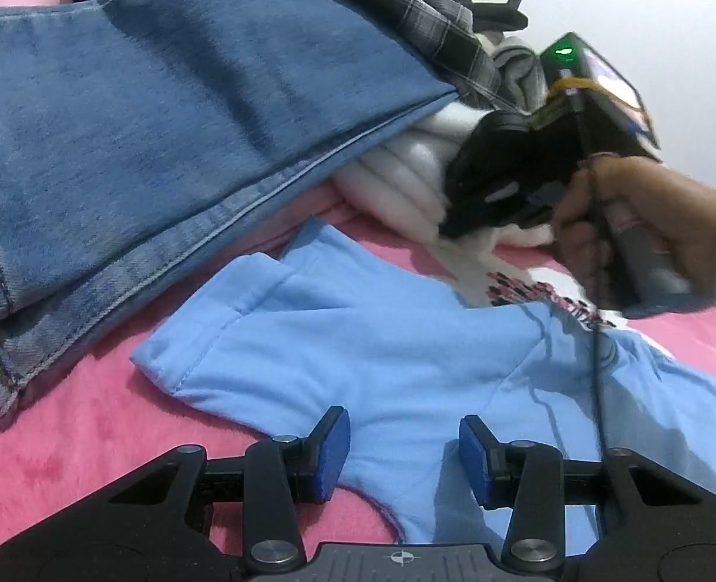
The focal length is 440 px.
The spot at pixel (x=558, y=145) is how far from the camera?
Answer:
9.5in.
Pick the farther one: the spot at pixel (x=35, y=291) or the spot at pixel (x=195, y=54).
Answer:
The spot at pixel (x=195, y=54).
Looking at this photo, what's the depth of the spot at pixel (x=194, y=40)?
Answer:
7.4in.
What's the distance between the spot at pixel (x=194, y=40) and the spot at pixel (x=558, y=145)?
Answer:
8.5in.
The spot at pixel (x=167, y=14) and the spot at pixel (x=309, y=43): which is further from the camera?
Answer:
The spot at pixel (x=309, y=43).
